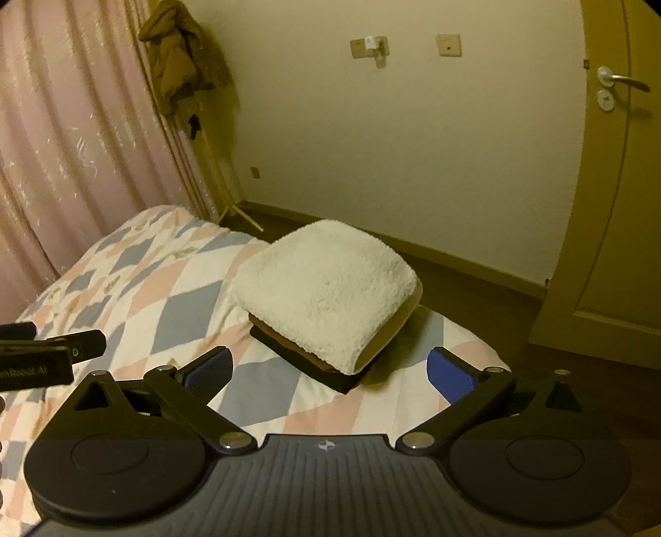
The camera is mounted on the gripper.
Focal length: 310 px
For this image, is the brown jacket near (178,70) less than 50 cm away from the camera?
No
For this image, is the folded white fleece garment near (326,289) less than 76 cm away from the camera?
Yes
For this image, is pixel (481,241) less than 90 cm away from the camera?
No
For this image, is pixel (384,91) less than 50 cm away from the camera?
No
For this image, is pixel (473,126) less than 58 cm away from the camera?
No
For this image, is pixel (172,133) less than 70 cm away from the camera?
No
